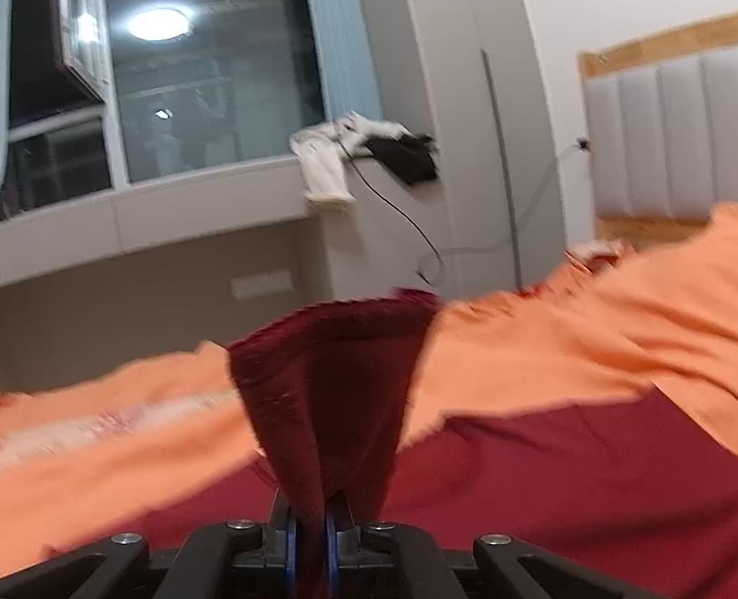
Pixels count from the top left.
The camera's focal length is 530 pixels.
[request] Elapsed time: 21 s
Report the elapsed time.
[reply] 21 s
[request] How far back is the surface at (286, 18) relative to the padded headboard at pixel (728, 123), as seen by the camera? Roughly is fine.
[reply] Approximately 5 feet.
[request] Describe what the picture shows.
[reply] A gripper holds up part of a dark red cloth over a bed with rumpled orange bedding, with a window, pale cabinets and a padded headboard behind.
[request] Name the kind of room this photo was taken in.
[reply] A bedroom
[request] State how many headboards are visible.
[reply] One
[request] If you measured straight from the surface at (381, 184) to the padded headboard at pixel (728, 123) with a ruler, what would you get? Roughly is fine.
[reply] Approximately 4 feet.
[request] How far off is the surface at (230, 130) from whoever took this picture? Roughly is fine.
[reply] Approximately 8 feet.
